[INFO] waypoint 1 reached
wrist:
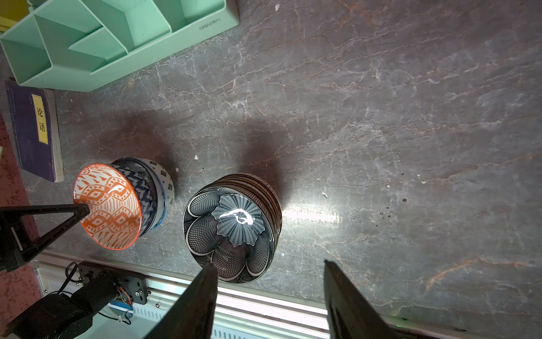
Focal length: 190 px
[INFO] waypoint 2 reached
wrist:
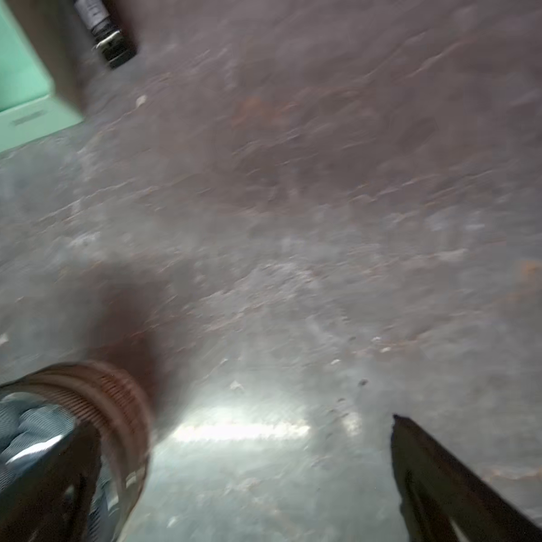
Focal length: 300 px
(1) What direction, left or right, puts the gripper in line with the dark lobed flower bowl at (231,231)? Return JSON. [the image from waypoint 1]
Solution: {"estimate": "left"}
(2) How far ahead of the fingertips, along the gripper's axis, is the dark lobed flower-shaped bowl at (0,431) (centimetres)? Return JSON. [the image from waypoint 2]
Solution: {"estimate_cm": 6.6}
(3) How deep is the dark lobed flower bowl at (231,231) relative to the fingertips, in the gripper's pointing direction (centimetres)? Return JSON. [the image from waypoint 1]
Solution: {"estimate_cm": 13.6}
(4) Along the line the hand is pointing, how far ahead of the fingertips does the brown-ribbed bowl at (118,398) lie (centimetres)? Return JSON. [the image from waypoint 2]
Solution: {"estimate_cm": 7.7}
